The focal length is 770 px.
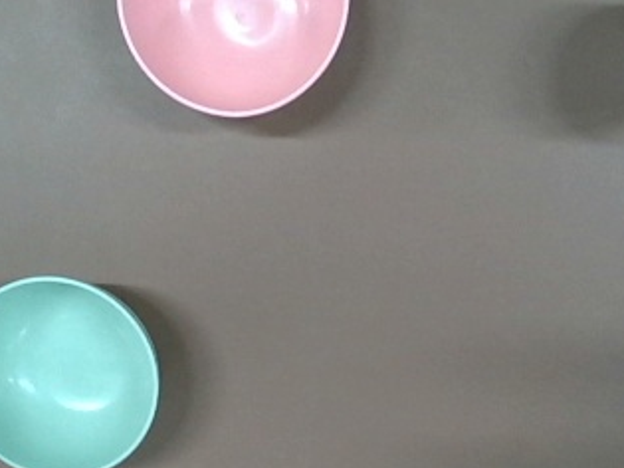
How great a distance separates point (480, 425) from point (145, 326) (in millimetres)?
245

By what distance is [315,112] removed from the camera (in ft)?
1.69

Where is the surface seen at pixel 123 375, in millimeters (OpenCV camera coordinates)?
(-132, 100, 530)

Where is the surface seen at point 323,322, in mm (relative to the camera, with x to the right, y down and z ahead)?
(8, 61, 526)

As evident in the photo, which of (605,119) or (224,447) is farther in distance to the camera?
(224,447)

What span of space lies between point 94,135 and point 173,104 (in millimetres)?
59

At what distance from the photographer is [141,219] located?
529 millimetres

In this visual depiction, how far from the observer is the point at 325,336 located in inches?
20.74

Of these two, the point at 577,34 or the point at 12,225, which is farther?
the point at 12,225

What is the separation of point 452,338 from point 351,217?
4.24 inches

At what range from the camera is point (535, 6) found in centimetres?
50.2

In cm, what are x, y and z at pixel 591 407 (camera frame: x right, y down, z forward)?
(19.3, 12.0, 51.9)

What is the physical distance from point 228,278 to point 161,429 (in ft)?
0.40

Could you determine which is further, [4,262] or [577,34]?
[4,262]

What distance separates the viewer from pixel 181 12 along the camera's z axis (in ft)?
1.62

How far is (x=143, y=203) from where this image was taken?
528 millimetres

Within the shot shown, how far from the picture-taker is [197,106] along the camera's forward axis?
0.47 meters

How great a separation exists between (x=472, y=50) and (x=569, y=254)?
148 millimetres

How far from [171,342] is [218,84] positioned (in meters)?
0.18

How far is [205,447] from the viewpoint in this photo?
539 mm

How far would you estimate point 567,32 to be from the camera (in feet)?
1.65
